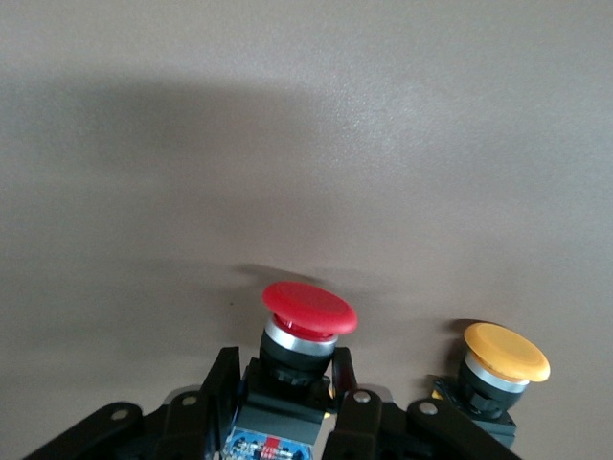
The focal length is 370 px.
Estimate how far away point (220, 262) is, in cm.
16.3
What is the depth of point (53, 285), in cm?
15.8
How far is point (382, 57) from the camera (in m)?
0.146
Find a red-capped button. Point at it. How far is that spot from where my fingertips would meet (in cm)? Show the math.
Where the fingertips would meet: pixel (284, 366), depth ≈ 16.4 cm
Red-capped button: pixel (309, 311), depth ≈ 14.2 cm
Forward = object depth − fingertip depth = 14.2 − 16.4 = -2.2 cm
Right of the fingertips ≈ 1.1 cm
Down from the fingertips ≈ -2.9 cm
Straight-line distance = √(forward² + right² + down²) = √((-2.2)² + 1.1² + (-2.9)²) = 3.8 cm
